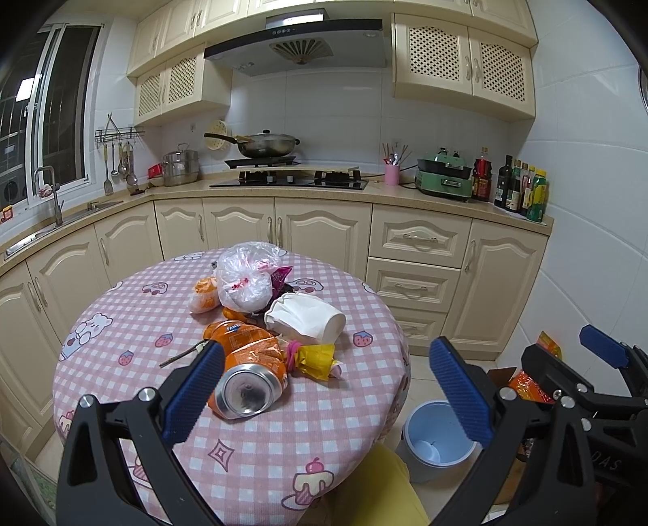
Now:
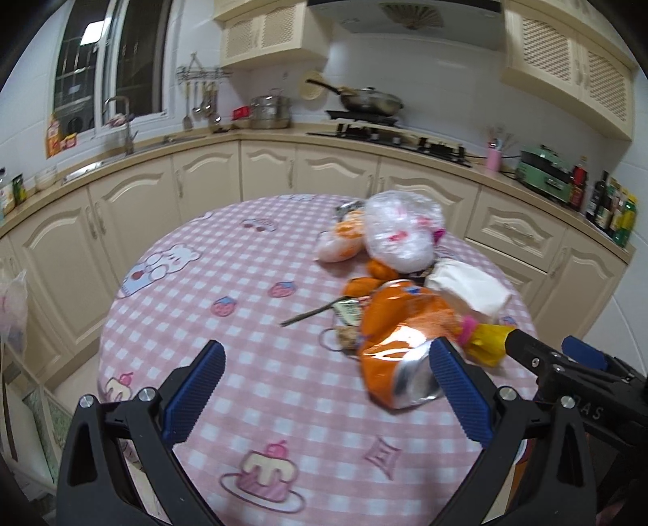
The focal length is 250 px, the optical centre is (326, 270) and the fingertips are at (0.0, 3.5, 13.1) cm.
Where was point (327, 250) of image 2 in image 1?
[192, 305]
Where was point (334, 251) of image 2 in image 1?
[196, 304]
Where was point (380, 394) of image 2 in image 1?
[214, 409]
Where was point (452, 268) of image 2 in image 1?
[288, 301]
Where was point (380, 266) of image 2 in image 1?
[229, 310]
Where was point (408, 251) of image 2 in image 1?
[248, 294]
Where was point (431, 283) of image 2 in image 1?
[268, 317]
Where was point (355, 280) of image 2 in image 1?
[210, 325]
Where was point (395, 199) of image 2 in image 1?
[241, 251]
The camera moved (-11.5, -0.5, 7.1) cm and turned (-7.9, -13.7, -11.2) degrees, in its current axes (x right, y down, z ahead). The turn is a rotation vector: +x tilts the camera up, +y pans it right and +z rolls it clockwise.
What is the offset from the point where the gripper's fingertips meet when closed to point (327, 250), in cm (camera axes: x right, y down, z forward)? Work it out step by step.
Match in image 1: (192, 305)
Lens distortion: too large to triangulate
Depth: about 29.1 cm
Right of the camera = (x - centre x) * depth / focal length = (327 - 326) * 29.1 / 250 = 0.1 cm
Down from the camera = (y - centre y) * depth / focal length = (250 - 270) * 29.1 / 250 = -2.3 cm
Offset = (right, down, depth) - fingertips = (0.1, -2.3, 29.1) - (0.0, 3.5, 13.1) = (0.1, -5.8, 16.0) cm
Between the fingers? no
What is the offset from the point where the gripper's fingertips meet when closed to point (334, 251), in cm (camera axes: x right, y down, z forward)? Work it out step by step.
Match in image 1: (196, 304)
Lens distortion: too large to triangulate
Depth: about 28.8 cm
Right of the camera = (x - centre x) * depth / focal length = (334 - 326) * 28.8 / 250 = 0.9 cm
Down from the camera = (y - centre y) * depth / focal length = (251 - 270) * 28.8 / 250 = -2.2 cm
Offset = (right, down, depth) - fingertips = (0.9, -2.2, 28.8) - (0.0, 3.5, 13.1) = (0.9, -5.7, 15.7) cm
Between the fingers? no
